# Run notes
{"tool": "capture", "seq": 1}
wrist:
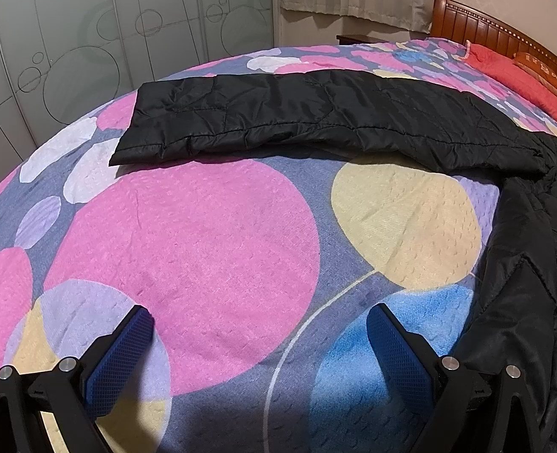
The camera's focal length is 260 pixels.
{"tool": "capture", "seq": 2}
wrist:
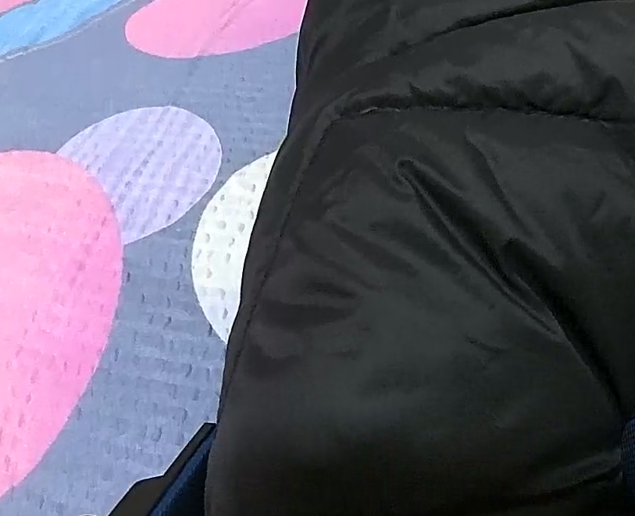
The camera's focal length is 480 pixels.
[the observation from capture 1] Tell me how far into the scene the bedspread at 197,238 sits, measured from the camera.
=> 12.2cm
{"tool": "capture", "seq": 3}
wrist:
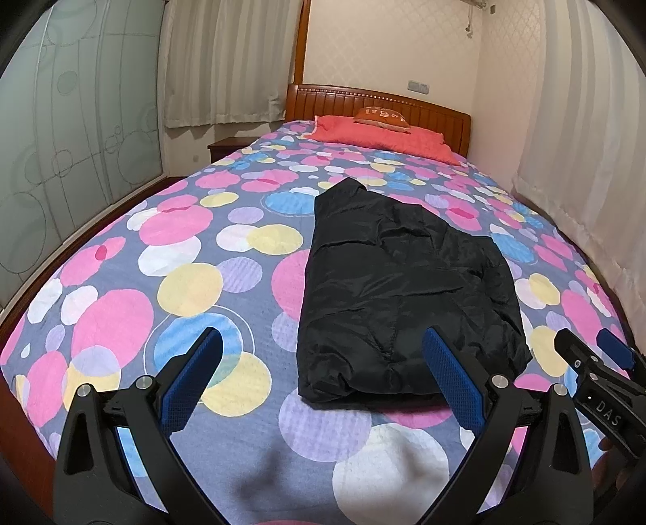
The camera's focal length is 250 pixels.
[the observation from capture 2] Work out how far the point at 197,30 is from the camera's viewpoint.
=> 27.3cm
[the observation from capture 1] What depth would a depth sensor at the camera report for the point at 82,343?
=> 8.2cm
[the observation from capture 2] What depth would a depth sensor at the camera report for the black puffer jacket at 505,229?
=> 8.2cm
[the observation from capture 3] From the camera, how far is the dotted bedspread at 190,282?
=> 32.4cm
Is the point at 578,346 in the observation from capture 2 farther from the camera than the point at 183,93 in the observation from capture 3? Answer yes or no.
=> no
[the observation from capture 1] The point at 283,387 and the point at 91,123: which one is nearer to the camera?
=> the point at 283,387
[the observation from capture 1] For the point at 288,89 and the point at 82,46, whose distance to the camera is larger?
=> the point at 82,46
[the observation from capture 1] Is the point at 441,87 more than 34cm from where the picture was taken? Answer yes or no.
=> no
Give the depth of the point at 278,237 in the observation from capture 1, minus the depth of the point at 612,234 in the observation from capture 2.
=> 4.1cm
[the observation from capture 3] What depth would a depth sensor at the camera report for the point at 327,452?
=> 17.0cm
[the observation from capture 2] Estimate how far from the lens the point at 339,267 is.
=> 8.8cm
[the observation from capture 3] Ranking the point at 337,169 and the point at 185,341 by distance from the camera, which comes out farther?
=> the point at 337,169
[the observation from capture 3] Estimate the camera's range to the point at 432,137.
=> 137.4cm
